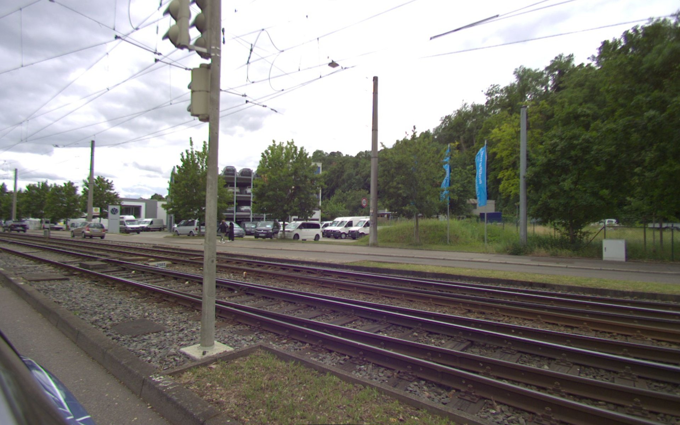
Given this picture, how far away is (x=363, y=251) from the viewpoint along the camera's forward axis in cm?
2104

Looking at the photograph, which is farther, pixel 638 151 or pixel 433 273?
pixel 638 151

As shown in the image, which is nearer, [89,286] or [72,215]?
[89,286]

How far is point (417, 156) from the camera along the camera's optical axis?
22066 mm

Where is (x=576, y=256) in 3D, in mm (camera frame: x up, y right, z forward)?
(-2137, 11657, 17042)

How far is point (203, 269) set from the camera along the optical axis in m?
11.8

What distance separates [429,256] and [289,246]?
11097 mm

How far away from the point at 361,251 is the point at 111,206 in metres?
45.2

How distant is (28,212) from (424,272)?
76.6 m

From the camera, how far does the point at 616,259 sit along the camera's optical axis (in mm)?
15758

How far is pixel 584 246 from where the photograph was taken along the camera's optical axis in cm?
1772

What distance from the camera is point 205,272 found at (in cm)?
1084

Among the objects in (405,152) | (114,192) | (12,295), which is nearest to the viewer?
(12,295)

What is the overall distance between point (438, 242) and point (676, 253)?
12099 millimetres

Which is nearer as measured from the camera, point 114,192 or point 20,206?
point 114,192

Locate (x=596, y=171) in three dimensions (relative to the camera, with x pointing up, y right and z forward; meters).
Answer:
(2.04, 13.75, 18.58)

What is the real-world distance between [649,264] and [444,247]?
1014 cm

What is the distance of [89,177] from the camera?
42.8 m

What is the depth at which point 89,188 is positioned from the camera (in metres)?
42.8

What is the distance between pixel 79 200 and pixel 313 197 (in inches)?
1969

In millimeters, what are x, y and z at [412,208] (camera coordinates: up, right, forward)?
(163, 4774, 21669)

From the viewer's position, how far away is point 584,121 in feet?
60.5

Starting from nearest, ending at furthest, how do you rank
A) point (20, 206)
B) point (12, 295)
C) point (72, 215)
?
point (12, 295), point (72, 215), point (20, 206)
